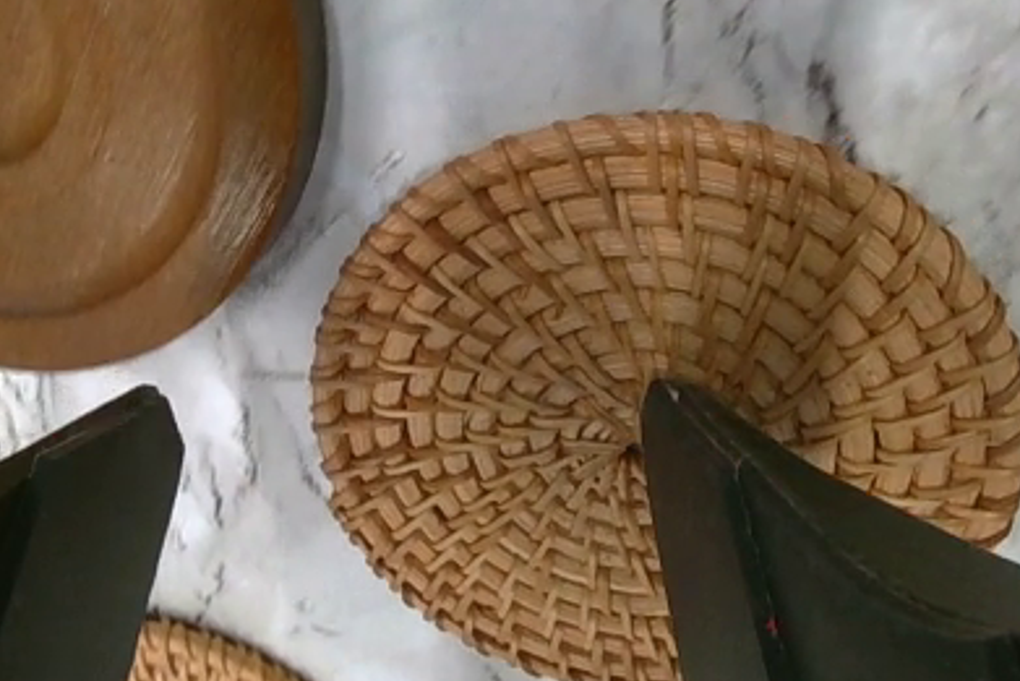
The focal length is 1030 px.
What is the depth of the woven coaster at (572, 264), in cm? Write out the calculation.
Actual size ≈ 10.0 cm
Opposite edges: (351, 534), (954, 240)
Size in pixels = √((954 - 351)² + (534 - 240)²) = 671 px
Depth = focal length × actual size / size in pixels = 1030 × 10.0 / 671 = 15.4 cm
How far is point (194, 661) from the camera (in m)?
0.20
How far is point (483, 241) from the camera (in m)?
0.14
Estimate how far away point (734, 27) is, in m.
0.13
